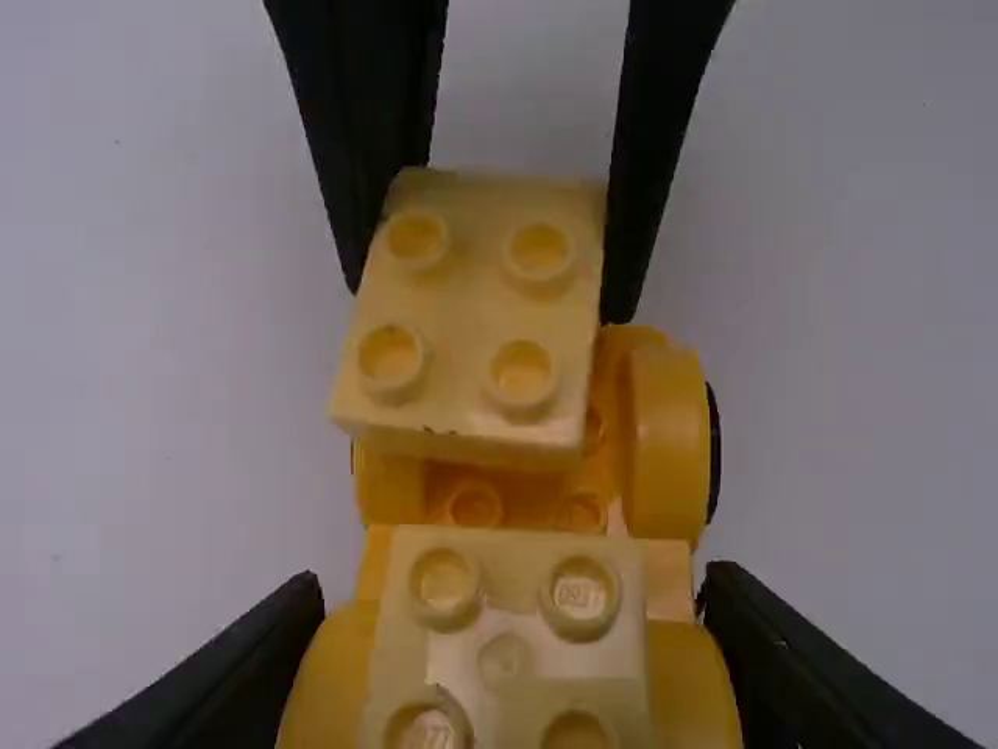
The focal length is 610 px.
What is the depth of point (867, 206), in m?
0.158
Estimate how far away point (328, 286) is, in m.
0.150
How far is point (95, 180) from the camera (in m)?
0.177
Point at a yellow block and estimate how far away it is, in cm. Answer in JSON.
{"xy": [470, 351], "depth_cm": 7.5}
